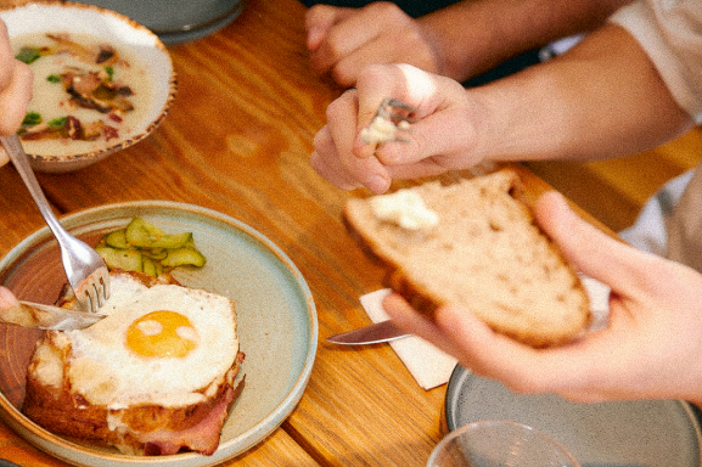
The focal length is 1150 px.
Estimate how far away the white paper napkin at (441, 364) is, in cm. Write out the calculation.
Opposite edges: (363, 309), (608, 293)
True span ≈ 15.4 cm
Span in the image = sqrt((608 - 363)^2 + (309 - 293)^2) = 246 px
Distance = focal length * true span / span in the image = 1150 * 15.4 / 246 = 72.0 cm
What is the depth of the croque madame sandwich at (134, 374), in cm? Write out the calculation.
Opposite edges: (29, 361), (242, 361)
True span ≈ 12.3 cm
Span in the image = 242 - 29 = 213 px
Distance = focal length * true span / span in the image = 1150 * 12.3 / 213 = 66.4 cm
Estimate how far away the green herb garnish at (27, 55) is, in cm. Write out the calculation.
Opposite edges: (15, 56), (41, 56)
True span ≈ 1.9 cm
Span in the image = 41 - 15 = 26 px
Distance = focal length * true span / span in the image = 1150 * 1.9 / 26 = 84.0 cm
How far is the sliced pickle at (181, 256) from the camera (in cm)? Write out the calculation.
Opposite edges: (161, 260), (206, 260)
True span ≈ 2.9 cm
Span in the image = 206 - 161 = 45 px
Distance = focal length * true span / span in the image = 1150 * 2.9 / 45 = 74.1 cm
